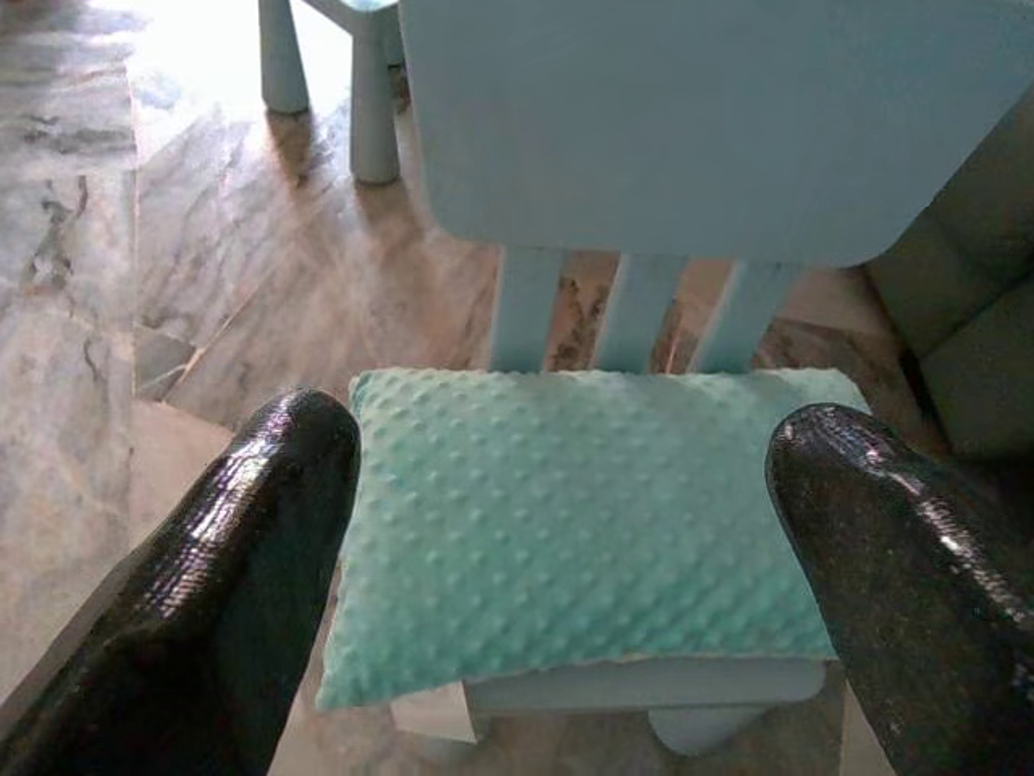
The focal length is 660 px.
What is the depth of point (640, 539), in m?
0.438
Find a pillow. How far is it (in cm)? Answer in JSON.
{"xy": [582, 527], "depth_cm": 43.6}
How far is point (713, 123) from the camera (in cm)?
38.8
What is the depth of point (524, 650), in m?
0.413
